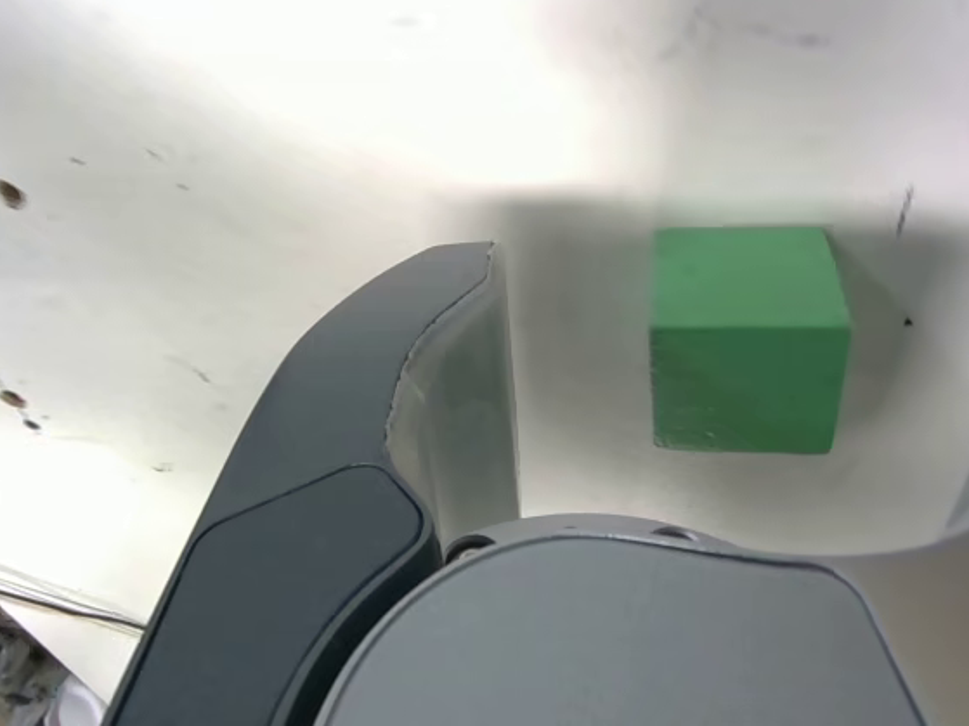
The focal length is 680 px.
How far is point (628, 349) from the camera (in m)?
0.198
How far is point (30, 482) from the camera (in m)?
0.329
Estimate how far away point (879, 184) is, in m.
0.153
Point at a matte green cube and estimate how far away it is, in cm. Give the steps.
Pixel: (749, 309)
Edge pixels: (650, 340), (848, 340)
Apparent size = 848 - 650 = 198 px
True size ~ 3.6 cm
Distance from the camera = focal length * true size / apparent size = 680 * 3.6 / 198 = 12.4 cm
